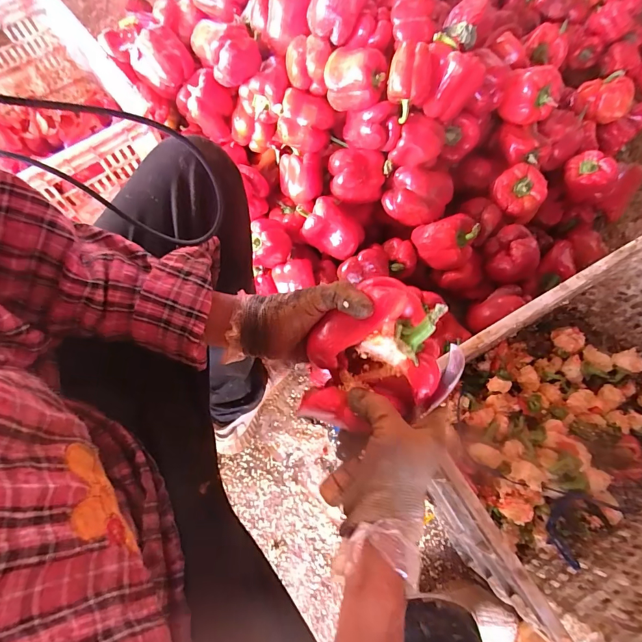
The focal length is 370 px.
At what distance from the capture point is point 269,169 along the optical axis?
0.775m

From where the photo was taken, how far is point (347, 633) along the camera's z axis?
9.34 inches

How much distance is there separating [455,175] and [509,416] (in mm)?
493

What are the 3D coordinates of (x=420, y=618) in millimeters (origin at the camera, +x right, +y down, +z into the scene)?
(137, 412, 510)

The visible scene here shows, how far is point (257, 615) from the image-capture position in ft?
0.910

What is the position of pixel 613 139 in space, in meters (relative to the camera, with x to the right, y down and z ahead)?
(0.699, -0.434, 0.881)

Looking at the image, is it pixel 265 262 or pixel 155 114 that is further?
pixel 155 114

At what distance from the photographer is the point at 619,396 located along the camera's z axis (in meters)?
0.680

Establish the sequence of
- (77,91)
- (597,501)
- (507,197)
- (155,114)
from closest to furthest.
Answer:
(597,501) → (507,197) → (155,114) → (77,91)

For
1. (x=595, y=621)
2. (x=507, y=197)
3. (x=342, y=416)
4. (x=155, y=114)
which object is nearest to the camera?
(x=342, y=416)

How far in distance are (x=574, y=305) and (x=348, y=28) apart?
2.263 feet

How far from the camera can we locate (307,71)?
2.110ft

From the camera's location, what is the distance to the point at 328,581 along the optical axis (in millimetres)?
641

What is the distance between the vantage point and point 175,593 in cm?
26.0

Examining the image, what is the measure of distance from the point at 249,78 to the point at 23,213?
0.526m

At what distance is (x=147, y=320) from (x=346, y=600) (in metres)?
0.258

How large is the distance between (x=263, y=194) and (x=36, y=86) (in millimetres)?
685

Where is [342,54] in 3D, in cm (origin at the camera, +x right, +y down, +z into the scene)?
(3.6, -43.7, 60.5)

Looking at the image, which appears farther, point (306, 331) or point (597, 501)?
point (597, 501)

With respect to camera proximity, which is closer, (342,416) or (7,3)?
(342,416)

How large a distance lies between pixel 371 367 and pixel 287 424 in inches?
17.65

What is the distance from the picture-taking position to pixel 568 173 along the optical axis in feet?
2.477

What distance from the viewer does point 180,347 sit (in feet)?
1.062
